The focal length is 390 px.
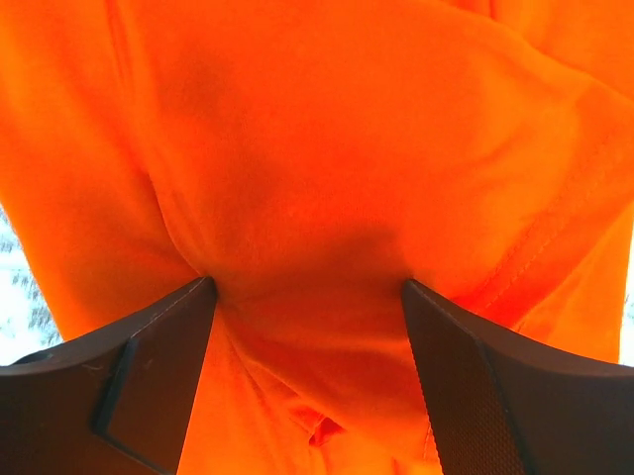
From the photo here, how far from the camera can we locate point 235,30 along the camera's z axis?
0.119 m

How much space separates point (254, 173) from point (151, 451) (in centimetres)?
8.4

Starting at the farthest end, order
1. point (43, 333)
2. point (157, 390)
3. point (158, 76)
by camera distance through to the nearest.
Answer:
point (43, 333) > point (158, 76) > point (157, 390)

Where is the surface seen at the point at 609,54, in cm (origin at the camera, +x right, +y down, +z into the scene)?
(9.5, -5.9, 12.2)

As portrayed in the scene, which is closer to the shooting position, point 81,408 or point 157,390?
point 81,408

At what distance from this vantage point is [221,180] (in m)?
0.130

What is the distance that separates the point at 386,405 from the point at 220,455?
0.074m

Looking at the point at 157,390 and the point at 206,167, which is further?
the point at 206,167

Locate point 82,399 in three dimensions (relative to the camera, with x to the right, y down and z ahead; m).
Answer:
(-0.038, 0.027, 0.065)

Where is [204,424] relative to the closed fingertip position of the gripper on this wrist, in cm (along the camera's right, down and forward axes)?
(-4.2, 5.7, 0.9)

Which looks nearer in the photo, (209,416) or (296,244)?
(296,244)

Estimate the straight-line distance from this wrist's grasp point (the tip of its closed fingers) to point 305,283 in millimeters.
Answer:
7

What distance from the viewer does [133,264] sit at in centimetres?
14.1

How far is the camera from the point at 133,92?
125 mm

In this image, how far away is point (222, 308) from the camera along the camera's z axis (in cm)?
14.7

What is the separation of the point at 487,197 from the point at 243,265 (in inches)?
3.46

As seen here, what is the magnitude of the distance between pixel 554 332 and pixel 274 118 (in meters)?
0.130

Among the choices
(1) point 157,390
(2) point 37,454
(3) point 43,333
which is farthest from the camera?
(3) point 43,333

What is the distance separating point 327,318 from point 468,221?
6.1 centimetres

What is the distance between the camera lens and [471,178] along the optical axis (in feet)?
0.429

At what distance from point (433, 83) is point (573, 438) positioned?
0.340ft

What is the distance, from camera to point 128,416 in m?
0.081

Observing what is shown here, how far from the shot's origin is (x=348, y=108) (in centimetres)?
12.5

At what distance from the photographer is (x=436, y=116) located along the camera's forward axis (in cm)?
12.5

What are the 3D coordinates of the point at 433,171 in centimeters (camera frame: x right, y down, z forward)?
(4.2, -2.3, 13.0)

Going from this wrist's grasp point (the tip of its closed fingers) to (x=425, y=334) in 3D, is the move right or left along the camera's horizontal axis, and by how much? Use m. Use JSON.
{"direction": "right", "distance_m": 0.037}

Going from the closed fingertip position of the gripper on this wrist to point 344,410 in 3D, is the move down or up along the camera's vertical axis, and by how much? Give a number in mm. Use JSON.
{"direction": "down", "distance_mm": 47}
